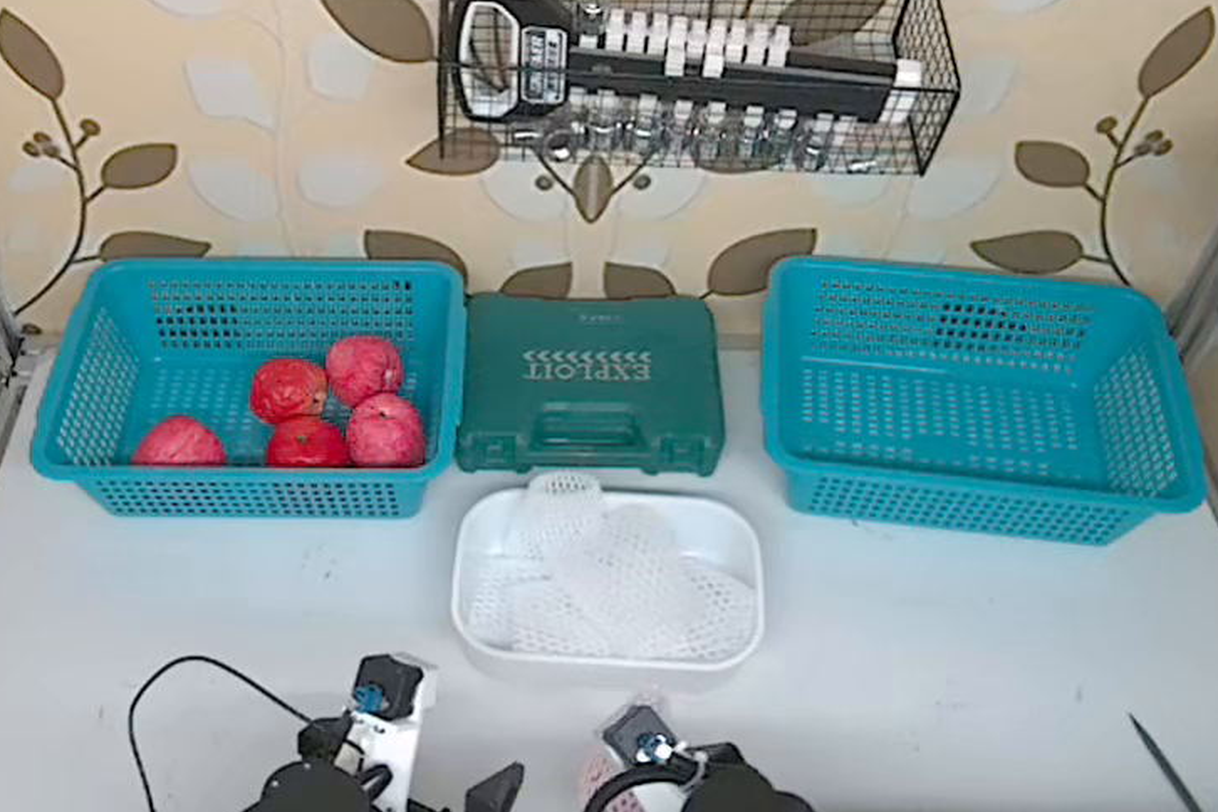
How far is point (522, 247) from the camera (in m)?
1.177
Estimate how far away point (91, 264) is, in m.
1.187
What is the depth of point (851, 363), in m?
1.204
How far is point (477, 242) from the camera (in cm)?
117.4
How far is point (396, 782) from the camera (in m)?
0.720
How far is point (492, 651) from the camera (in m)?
0.946
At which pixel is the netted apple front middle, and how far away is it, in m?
(286, 390), 1.117 m
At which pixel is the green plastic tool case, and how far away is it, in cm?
(549, 383), 113.4 cm
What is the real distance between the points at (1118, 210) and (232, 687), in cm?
92.1
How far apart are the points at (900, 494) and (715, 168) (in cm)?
34.5
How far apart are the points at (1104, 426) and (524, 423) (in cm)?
53.4
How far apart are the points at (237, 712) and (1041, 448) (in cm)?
80.7
